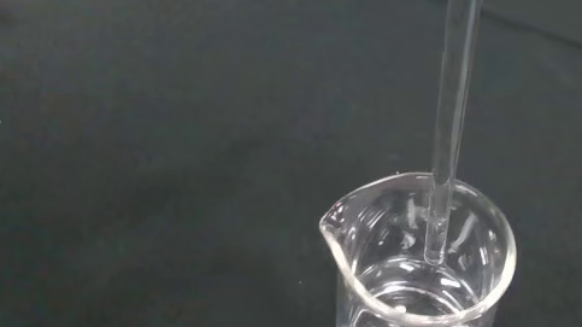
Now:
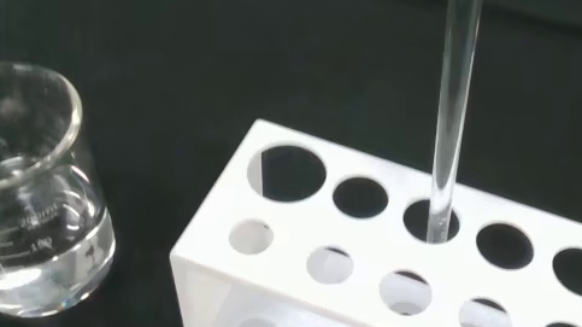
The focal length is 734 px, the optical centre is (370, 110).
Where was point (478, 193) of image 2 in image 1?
out of view
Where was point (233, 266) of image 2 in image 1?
out of view
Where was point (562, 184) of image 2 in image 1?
out of view
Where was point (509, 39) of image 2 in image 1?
out of view
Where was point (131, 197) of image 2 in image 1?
hidden
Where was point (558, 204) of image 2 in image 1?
out of view
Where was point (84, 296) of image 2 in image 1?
out of view
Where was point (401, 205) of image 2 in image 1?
out of view
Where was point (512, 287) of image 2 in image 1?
out of view
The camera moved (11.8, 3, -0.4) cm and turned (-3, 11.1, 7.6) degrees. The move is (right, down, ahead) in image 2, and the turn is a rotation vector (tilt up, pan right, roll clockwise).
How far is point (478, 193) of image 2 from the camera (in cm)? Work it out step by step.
Same point in image 1: out of view, so can't triangulate
Estimated depth ~ 29.3 cm
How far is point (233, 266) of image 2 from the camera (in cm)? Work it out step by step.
Same point in image 1: out of view, so can't triangulate
Estimated depth ~ 26.0 cm
